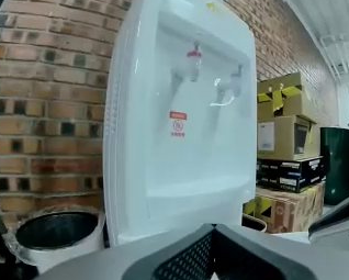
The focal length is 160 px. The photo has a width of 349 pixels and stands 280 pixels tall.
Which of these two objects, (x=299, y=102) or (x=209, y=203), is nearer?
(x=209, y=203)

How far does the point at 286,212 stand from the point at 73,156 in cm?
81.8

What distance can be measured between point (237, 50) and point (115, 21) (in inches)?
21.35

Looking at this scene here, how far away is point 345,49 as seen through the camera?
2183 mm

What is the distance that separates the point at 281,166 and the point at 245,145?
0.533 metres

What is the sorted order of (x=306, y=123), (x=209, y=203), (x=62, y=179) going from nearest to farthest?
(x=209, y=203) < (x=62, y=179) < (x=306, y=123)

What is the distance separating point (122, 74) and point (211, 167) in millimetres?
238

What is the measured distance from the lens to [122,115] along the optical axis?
0.763 feet

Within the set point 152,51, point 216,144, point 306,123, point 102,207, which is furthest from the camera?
point 306,123

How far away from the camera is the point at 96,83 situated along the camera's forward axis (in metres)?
0.575

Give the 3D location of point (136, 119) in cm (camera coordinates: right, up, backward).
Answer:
(-5.1, 2.8, -22.6)

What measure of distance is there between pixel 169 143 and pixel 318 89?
2.992 metres

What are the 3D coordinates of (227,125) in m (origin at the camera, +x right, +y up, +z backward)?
(0.115, 0.032, -0.348)

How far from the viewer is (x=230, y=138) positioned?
1.153 feet

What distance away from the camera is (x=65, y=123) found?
530mm

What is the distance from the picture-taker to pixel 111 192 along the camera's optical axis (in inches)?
13.16

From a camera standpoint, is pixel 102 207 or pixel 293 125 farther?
pixel 293 125

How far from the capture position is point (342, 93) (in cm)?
284.8

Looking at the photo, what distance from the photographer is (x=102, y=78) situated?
0.586 meters

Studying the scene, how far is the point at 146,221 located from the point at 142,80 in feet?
0.650

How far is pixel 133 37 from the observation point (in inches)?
9.11

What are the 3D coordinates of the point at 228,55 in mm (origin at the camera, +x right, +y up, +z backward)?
(115, 192, -333)
